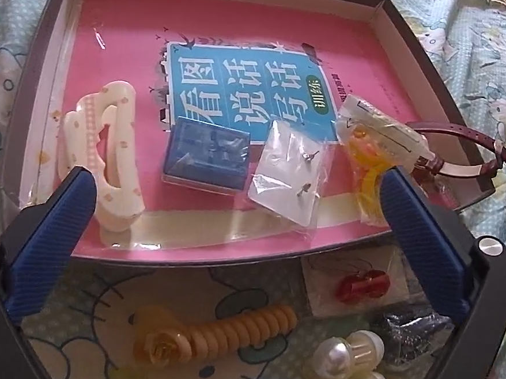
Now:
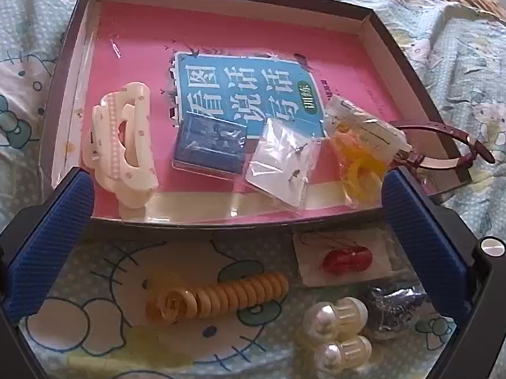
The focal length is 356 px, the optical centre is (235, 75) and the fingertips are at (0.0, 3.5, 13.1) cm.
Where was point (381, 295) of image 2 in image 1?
[398, 324]
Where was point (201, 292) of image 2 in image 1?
[196, 333]
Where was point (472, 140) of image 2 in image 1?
[498, 147]
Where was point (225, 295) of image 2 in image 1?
[224, 334]
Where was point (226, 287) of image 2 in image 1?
[225, 324]
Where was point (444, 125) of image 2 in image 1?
[466, 128]
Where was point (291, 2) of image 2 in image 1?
out of view
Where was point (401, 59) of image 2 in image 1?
[418, 51]
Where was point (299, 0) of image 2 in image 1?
out of view
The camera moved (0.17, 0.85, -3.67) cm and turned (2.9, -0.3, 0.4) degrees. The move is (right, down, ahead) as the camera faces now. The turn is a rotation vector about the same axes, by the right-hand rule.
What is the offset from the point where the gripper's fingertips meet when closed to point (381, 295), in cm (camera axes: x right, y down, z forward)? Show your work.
In image 1: (398, 324)
Lens distortion: too large to triangulate
Depth ≈ 17.9 cm
Right of the camera ≈ 9.2 cm
Down from the camera ≈ 13.9 cm
Offset = (right, down, depth) - fingertips = (9.2, 13.9, 17.9) - (0.0, 3.5, 13.1) = (9.2, 10.4, 4.8) cm
If I closed now, would that point be between the fingertips? no
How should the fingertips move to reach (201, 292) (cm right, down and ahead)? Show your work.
In image 1: (196, 333)
Lens distortion: too large to triangulate
Depth ≈ 15.2 cm
Right of the camera ≈ -1.7 cm
Down from the camera ≈ 10.7 cm
Offset = (right, down, depth) - fingertips = (-1.7, 10.7, 15.2) - (0.0, 3.5, 13.1) = (-1.7, 7.2, 2.1) cm
If I closed now, would that point be between the fingertips? no
